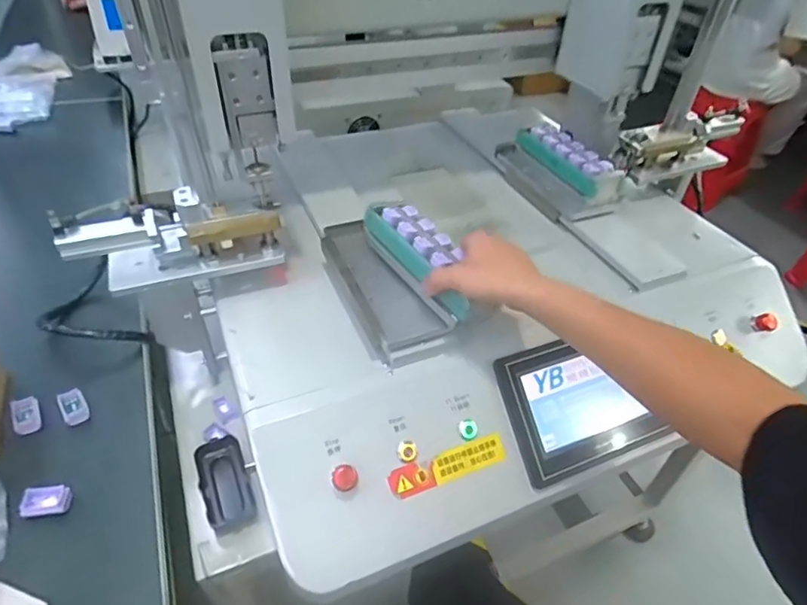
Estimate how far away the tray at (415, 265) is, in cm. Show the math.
Endpoints: (366, 208), (470, 312)
True span ≈ 16.3 cm
Apparent span = √((470 − 366)² + (312 − 208)²) = 147 px
Focal length ≈ 520 px
Depth = focal length × true span / apparent span = 520 × 16.3 / 147 = 57.7 cm
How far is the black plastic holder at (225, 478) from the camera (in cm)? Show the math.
Endpoints: (212, 439), (236, 528)
True span ≈ 10.8 cm
Apparent span = √((236 − 212)² + (528 − 439)²) = 92 px
Depth = focal length × true span / apparent span = 520 × 10.8 / 92 = 61.0 cm
